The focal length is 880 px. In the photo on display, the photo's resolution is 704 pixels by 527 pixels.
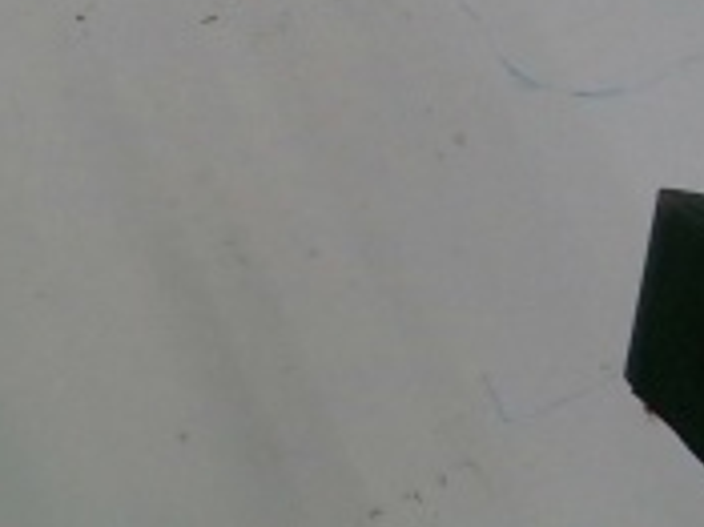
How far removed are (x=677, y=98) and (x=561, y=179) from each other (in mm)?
46

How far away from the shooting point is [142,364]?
0.829ft

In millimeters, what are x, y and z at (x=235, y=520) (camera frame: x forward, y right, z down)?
(251, -33, 72)

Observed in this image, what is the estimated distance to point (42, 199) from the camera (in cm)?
25.4

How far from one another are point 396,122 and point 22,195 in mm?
117

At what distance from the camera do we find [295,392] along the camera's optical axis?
0.259 m

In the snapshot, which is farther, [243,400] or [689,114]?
[689,114]

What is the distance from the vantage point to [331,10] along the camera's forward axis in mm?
278

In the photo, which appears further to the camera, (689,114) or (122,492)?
(689,114)

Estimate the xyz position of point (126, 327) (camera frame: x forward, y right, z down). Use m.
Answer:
(0.253, -0.066, 0.019)

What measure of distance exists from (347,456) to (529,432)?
2.03 inches

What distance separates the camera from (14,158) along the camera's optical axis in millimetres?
254

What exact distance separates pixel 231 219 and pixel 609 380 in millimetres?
117

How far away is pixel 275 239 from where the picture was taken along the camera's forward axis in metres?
0.264

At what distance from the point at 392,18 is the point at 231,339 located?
0.114 metres

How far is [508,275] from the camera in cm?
27.5

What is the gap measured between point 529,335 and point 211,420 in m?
0.095

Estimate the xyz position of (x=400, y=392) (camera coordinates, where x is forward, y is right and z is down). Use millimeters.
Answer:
(264, 12, 36)

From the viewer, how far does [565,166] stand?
0.927 feet

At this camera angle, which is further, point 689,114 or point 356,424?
point 689,114

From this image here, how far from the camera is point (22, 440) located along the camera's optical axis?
24.4 cm
